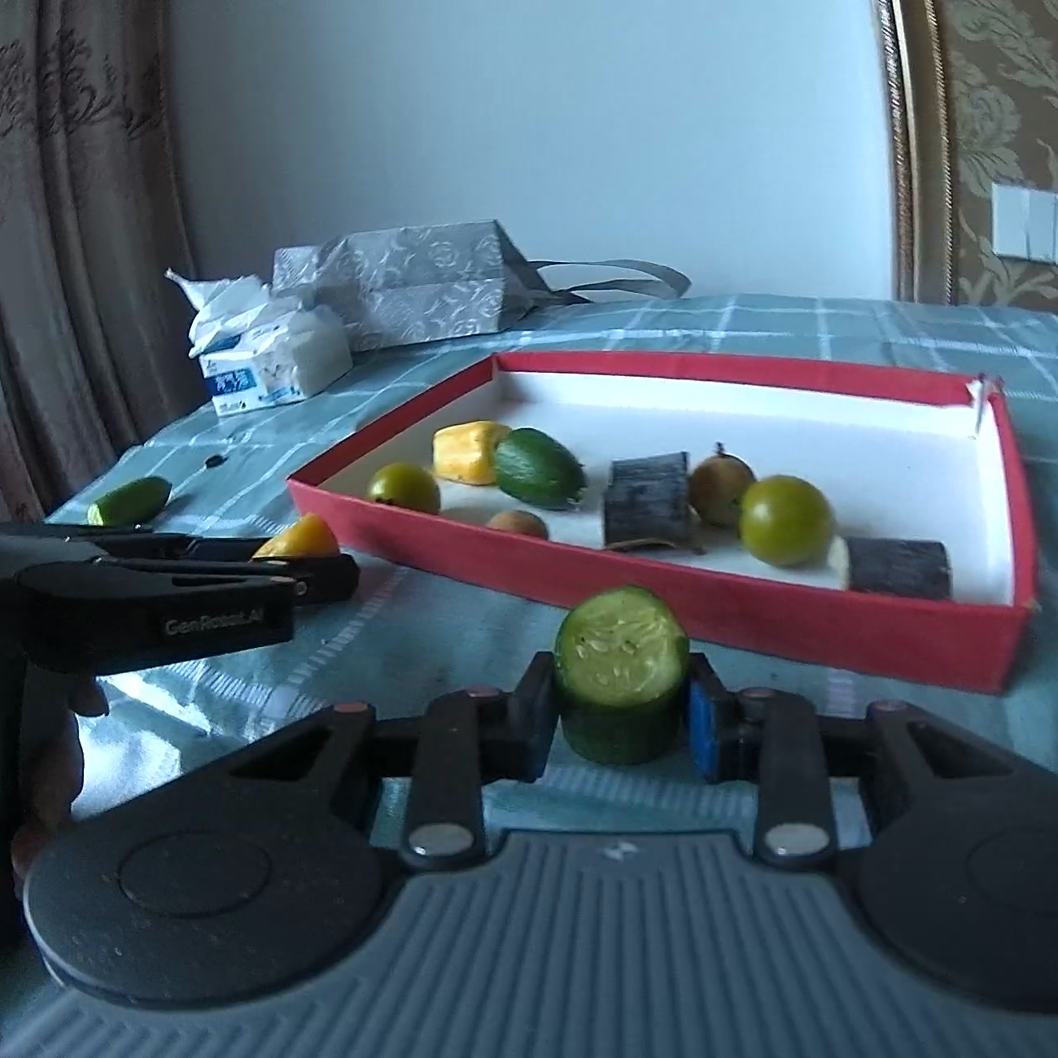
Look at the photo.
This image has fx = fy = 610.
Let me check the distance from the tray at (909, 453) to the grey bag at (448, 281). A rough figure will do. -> 473 millimetres
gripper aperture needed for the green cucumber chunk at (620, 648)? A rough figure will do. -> 27 millimetres
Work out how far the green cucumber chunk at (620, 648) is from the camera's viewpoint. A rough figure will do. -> 128 millimetres
